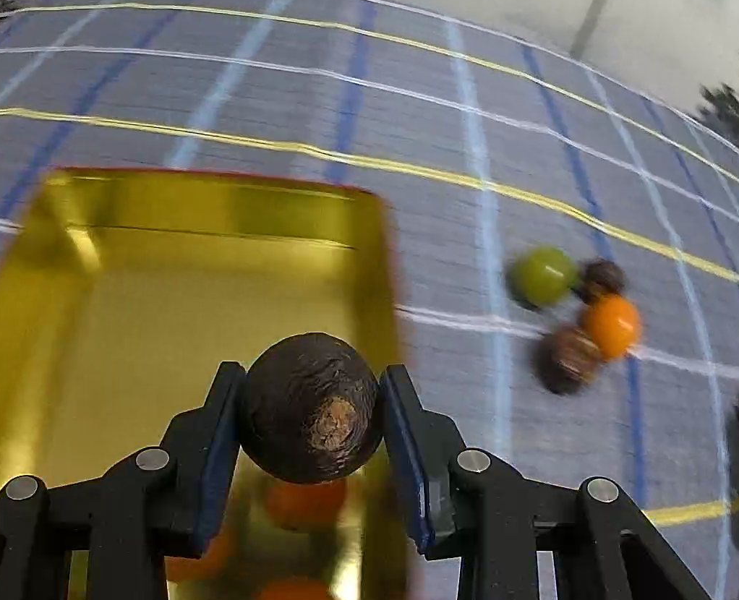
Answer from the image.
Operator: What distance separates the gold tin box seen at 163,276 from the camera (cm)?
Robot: 21cm
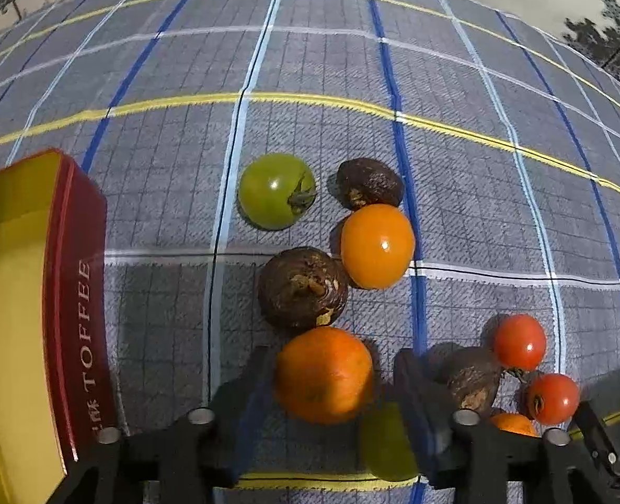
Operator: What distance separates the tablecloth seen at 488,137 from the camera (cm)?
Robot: 21cm
